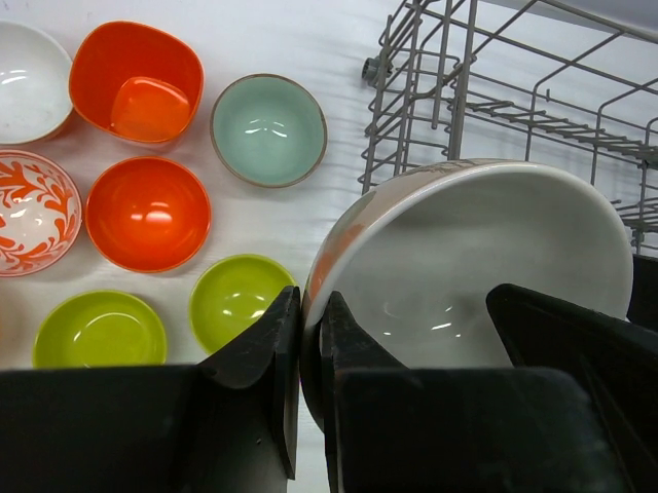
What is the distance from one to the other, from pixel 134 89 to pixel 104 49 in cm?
5.6

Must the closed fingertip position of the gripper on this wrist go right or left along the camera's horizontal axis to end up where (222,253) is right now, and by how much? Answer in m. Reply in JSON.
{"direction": "left", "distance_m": 0.116}

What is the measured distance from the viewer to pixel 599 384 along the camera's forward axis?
4.27 inches

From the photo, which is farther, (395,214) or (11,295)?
(11,295)

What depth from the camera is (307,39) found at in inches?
19.38

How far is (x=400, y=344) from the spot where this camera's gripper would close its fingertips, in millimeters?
57

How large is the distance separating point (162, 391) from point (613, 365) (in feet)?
0.374

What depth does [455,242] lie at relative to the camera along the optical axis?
0.170m

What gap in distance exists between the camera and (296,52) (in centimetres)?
48.8

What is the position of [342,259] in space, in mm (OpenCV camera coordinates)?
(3, 2, 105)

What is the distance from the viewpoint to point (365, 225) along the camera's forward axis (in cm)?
10.6

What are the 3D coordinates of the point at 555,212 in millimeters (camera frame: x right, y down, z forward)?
(75, -13, 133)

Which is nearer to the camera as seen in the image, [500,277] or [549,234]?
[549,234]

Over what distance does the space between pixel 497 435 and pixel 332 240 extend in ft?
0.305

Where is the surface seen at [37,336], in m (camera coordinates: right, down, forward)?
(-0.265, 0.076, 0.358)

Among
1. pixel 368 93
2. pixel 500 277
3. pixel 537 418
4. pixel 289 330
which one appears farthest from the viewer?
pixel 368 93

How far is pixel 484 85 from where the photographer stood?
54.8 cm

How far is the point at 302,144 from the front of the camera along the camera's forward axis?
44.4cm

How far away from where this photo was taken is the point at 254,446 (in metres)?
0.060

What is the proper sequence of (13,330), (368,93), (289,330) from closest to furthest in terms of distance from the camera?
(289,330), (13,330), (368,93)

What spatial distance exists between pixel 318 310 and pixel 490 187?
0.255 feet

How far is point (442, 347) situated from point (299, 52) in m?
0.428

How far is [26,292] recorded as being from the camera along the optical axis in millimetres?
399

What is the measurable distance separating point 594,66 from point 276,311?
707mm

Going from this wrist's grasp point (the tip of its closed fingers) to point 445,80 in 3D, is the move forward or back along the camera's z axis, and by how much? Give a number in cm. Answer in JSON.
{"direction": "forward", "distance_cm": 15.1}

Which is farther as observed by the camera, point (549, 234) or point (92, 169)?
point (92, 169)

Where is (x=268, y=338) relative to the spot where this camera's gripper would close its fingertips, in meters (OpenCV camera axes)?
(-0.009, 0.004, -0.054)
